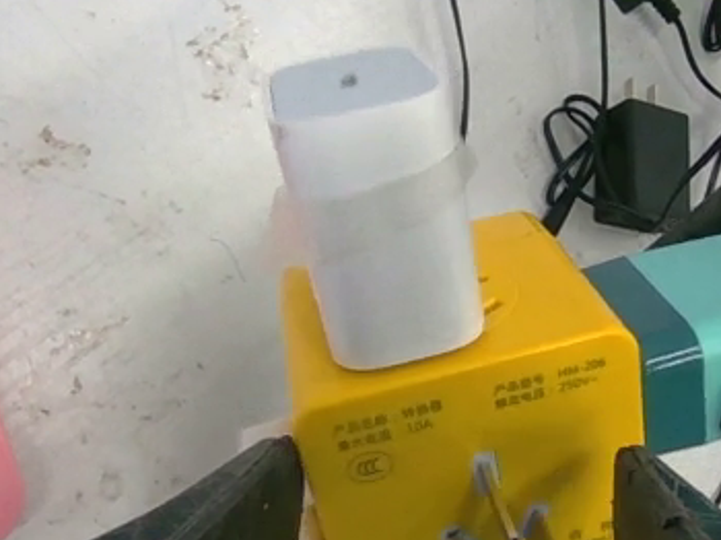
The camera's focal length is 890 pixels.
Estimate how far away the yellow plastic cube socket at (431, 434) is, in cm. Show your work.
Physical size ≈ 5.8 cm
Edge pixels: (305, 468), (640, 380)
Size in the image = √((640 − 305)² + (468 − 380)²) = 346 px
Distance = focal length × physical size ÷ size in the image = 890 × 5.8 ÷ 346 = 14.9 cm
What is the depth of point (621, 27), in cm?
40.7
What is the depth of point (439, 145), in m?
0.133
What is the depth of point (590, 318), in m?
0.152
